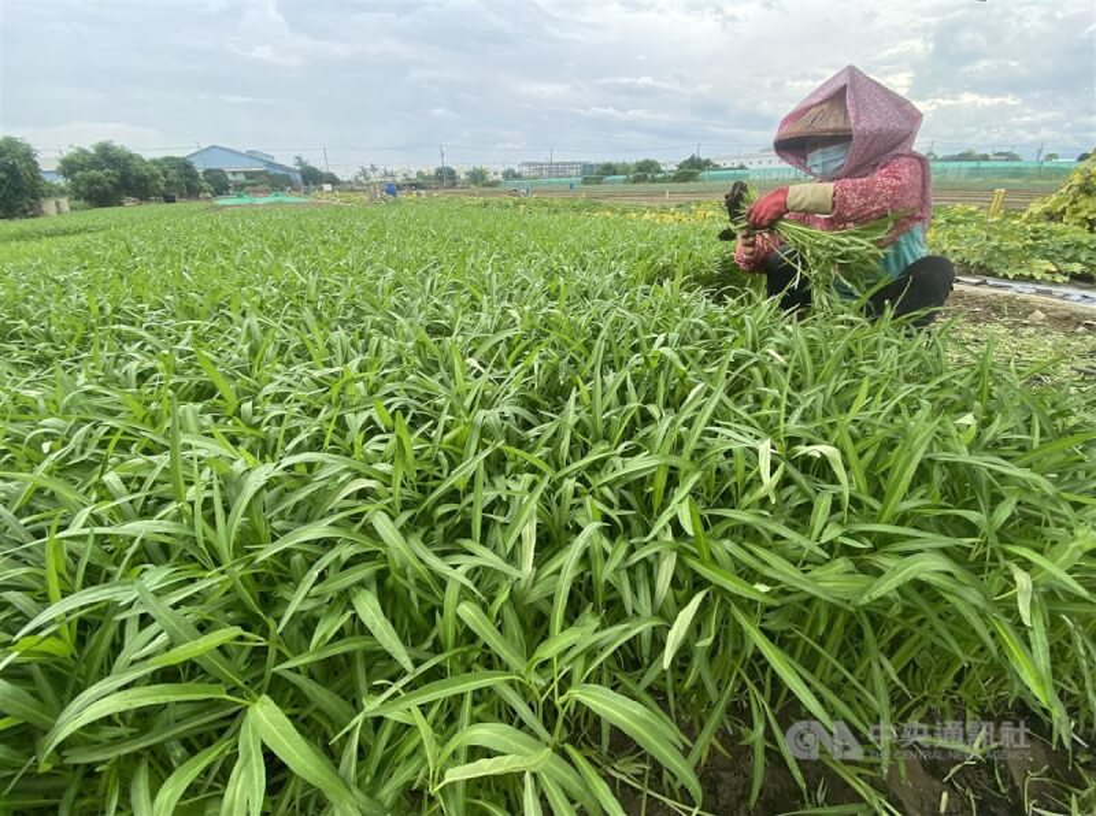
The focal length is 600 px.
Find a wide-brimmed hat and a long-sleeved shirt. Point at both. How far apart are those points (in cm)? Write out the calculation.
Wide-brimmed hat: pixel (817, 123), depth ≈ 225.1 cm
Long-sleeved shirt: pixel (865, 210), depth ≈ 201.2 cm
Difference across the image ≈ 40.3 cm
Depth difference = 225.1 − 201.2 = 23.9 cm
Total distance = √(difference across the image² + depth difference²) = √(40.3² + 23.9²) = 46.9 cm
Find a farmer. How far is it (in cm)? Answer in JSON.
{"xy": [852, 195], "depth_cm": 200.6}
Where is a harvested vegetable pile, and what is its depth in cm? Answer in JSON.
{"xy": [819, 248], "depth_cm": 197.7}
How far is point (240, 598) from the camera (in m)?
0.993
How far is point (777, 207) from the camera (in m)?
2.115
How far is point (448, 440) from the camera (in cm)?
122.3
